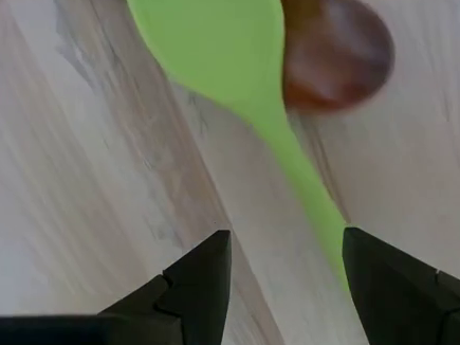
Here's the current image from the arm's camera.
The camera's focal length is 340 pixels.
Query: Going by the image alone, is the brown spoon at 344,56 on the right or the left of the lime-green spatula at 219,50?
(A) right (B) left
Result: (A) right
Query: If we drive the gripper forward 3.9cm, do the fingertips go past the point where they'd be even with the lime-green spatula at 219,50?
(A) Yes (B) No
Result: (A) Yes
